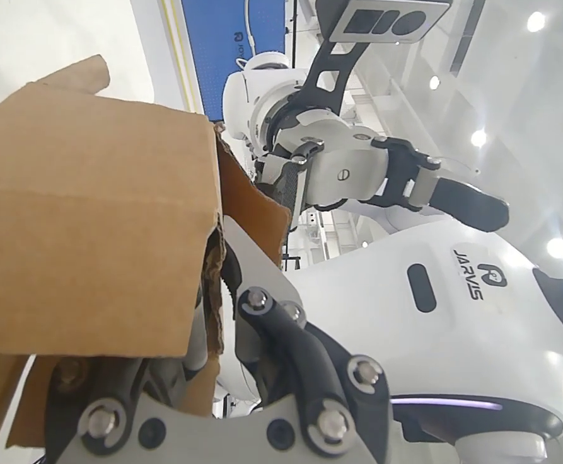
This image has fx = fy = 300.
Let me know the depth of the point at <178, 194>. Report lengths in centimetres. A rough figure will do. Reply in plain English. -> 7 cm from the camera.
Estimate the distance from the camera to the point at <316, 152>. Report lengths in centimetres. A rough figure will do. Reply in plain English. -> It's 19 cm away.
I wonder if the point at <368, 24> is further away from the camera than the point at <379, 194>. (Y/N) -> N
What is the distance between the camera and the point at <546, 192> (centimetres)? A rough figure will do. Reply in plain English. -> Somewhere near 411 cm.
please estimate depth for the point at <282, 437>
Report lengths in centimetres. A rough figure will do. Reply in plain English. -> The point at <282, 437> sits about 6 cm away.
